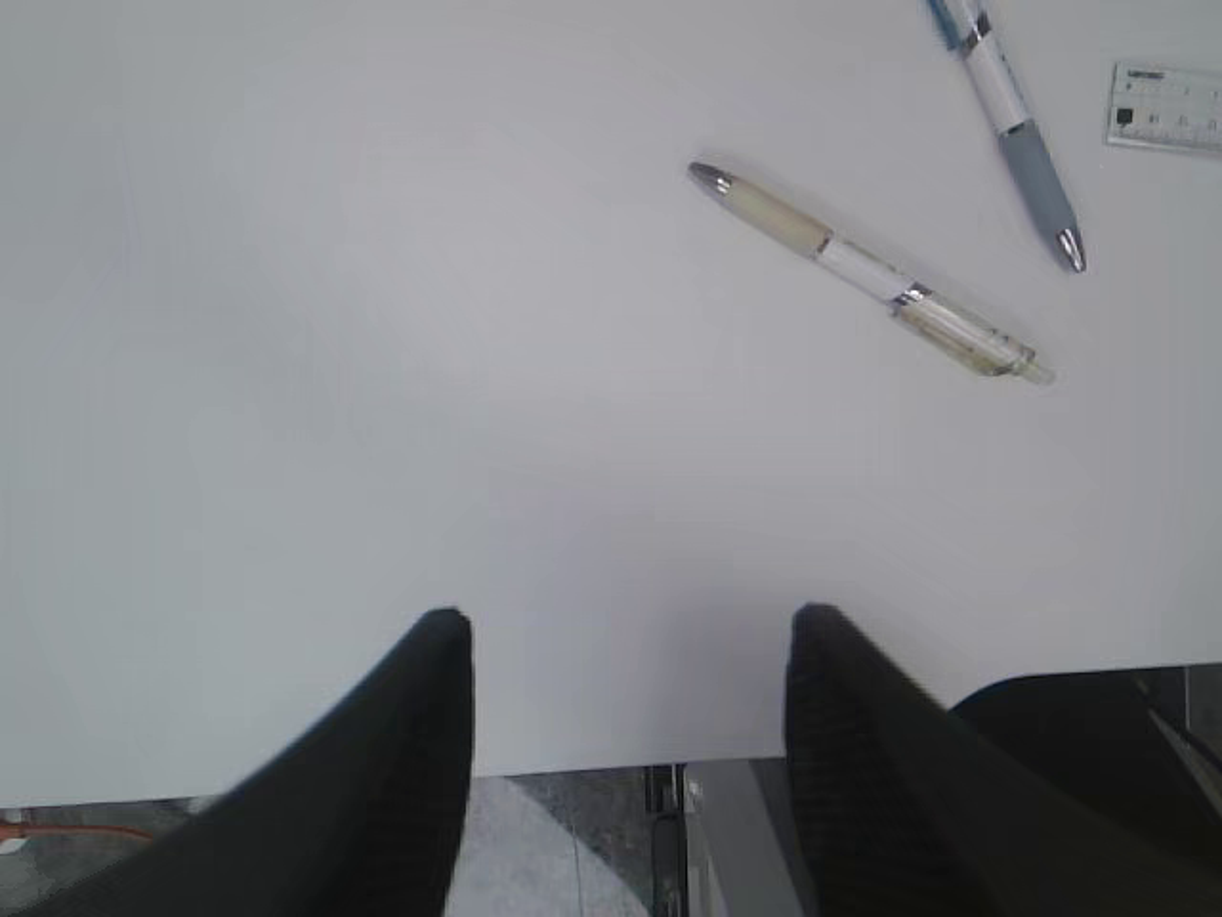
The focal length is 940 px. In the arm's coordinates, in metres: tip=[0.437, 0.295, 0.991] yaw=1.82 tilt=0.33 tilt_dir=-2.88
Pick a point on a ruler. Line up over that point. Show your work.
Ruler: pixel (1165, 106)
Going straight down, the gripper lands at: (623, 494)
Error right in the image: about 0.190 m
Error up in the image: about 0.141 m
Image right, in the arm's axes = (cos(yaw), sin(yaw)) = (cos(1.82), sin(1.82)) = (-0.247, 0.969)
Image up, in the arm's axes = (-sin(yaw), cos(yaw)) = (-0.969, -0.247)
Move = error right * image right + error up * image up = 0.190 * (-0.247, 0.969) + 0.141 * (-0.969, -0.247) = (-0.184, 0.149) m
New position = tip + move = (0.437, 0.295) + (-0.184, 0.149) = (0.253, 0.444) m
Distance to move = sqrt((-0.184)^2 + 0.149^2) = 0.237 m
Lined up before the move (within 0.02 m)? 0.237 >= 0.02, so no
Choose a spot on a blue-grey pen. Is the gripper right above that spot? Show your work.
Blue-grey pen: pixel (1003, 113)
Going straight down, the gripper lands at: (623, 494)
Error right in the image: about 0.129 m
Error up in the image: about 0.135 m
Image right, in the arm's axes = (cos(yaw), sin(yaw)) = (cos(1.82), sin(1.82)) = (-0.247, 0.969)
Image up, in the arm's axes = (-sin(yaw), cos(yaw)) = (-0.969, -0.247)
Move = error right * image right + error up * image up = 0.129 * (-0.247, 0.969) + 0.135 * (-0.969, -0.247) = (-0.163, 0.092) m
New position = tip + move = (0.437, 0.295) + (-0.163, 0.092) = (0.274, 0.387) m
Distance to move = sqrt((-0.163)^2 + 0.092^2) = 0.187 m
Lined up (within 0.02 m)? 0.187 >= 0.02, so no
